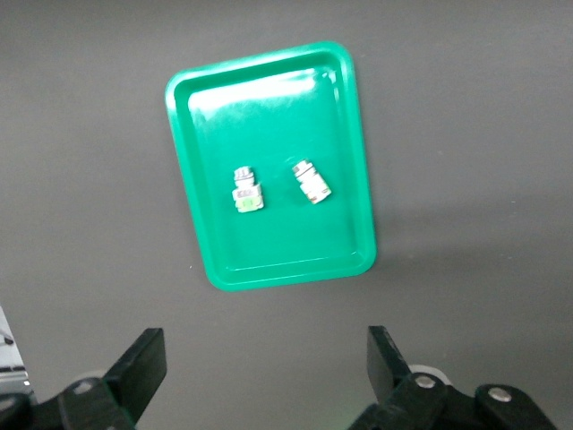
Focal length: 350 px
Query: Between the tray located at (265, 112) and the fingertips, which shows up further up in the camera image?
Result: The tray located at (265, 112).
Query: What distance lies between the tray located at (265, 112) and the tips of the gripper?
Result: 406 mm.
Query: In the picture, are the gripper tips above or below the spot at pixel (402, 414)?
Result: Above.
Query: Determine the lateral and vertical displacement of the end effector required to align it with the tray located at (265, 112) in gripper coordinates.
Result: Left: 25 mm / up: 187 mm.
